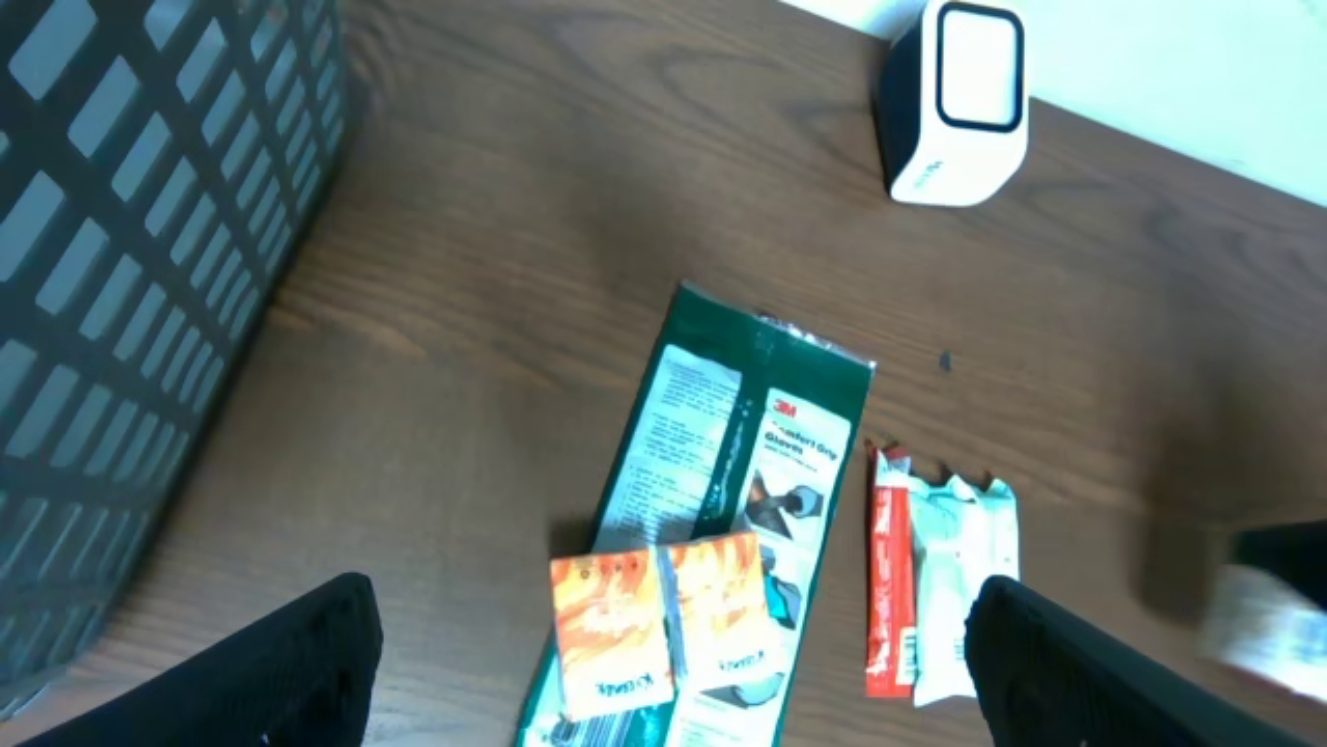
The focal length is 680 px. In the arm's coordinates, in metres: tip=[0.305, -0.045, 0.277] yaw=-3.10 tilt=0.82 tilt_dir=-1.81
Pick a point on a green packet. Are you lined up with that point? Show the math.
Green packet: at (735, 449)
Spot straight below the gripper: (512, 600)
Offset right in the image ≈ 0.123 m
Offset up in the image ≈ 0.088 m
Image right, in the arm's axes = (cos(yaw), sin(yaw)) = (cos(-3.10), sin(-3.10)) = (-0.999, -0.042)
Image up, in the arm's axes = (-sin(yaw), cos(yaw)) = (0.042, -0.999)
Move = offset right × image right + offset up × image up = 0.123 × (-0.999, -0.042) + 0.088 × (0.042, -0.999) = (-0.119, -0.093) m
Goal = tip + move = (0.305, -0.045) + (-0.119, -0.093) = (0.186, -0.138) m
Distance to move = √((-0.119)² + (-0.093)²) = 0.151 m
Lined up (within 0.02 m)? 0.151 ≥ 0.02, so no
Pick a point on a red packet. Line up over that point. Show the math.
Red packet: at (892, 644)
Spot straight below the gripper: (512, 600)
Offset right in the image ≈ 0.220 m
Offset up in the image ≈ -0.022 m
Image right, in the arm's axes = (cos(yaw), sin(yaw)) = (cos(-3.10), sin(-3.10)) = (-0.999, -0.042)
Image up, in the arm's axes = (-sin(yaw), cos(yaw)) = (0.042, -0.999)
Move = offset right × image right + offset up × image up = 0.220 × (-0.999, -0.042) + (-0.022) × (0.042, -0.999) = (-0.221, 0.013) m
Goal = tip + move = (0.305, -0.045) + (-0.221, 0.013) = (0.084, -0.032) m
Distance to move = √((-0.221)² + 0.013²) = 0.221 m
Lined up already (within 0.02 m)? 0.221 ≥ 0.02, so no
